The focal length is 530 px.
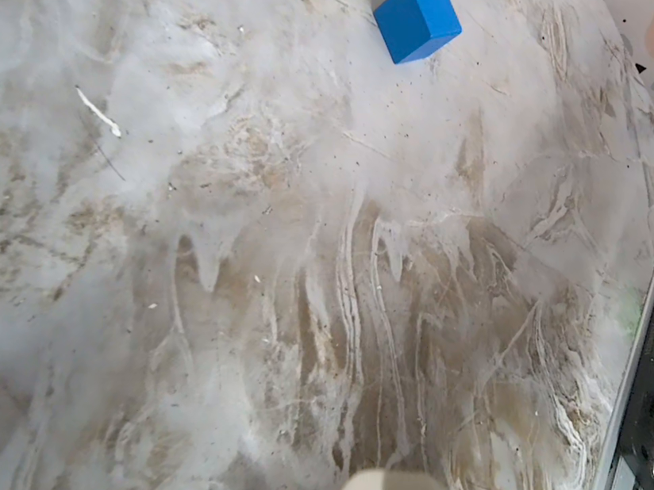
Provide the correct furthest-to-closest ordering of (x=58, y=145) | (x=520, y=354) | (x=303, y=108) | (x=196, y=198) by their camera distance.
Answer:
(x=520, y=354) > (x=303, y=108) > (x=196, y=198) > (x=58, y=145)

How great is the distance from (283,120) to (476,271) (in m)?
0.132

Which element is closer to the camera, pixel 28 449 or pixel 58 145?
pixel 28 449

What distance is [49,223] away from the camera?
0.602 feet

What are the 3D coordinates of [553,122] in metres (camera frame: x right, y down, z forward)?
(0.172, -0.086, 0.381)

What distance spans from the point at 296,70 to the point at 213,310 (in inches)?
4.40

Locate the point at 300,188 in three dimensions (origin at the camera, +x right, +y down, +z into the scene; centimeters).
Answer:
(-1.0, -2.3, 23.9)

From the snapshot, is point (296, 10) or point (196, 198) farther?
point (296, 10)

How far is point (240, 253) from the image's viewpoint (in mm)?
217

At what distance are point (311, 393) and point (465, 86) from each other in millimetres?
207

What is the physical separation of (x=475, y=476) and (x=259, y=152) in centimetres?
17.8

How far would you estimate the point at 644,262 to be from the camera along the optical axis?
0.418 meters

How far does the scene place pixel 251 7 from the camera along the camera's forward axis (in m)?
0.246

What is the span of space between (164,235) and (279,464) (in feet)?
0.292

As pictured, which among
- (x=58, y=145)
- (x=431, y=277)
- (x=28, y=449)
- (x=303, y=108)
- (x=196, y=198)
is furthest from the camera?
(x=431, y=277)

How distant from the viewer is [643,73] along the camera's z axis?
0.568 metres

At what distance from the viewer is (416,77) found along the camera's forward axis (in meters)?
0.301

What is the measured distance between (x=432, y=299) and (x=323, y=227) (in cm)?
7.0

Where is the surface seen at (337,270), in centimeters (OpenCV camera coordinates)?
(0.7, 1.1, 24.0)

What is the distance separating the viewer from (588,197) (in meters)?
0.388

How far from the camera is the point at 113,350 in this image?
7.28 inches

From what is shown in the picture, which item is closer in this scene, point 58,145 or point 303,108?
point 58,145

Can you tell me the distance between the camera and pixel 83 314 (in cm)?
18.3
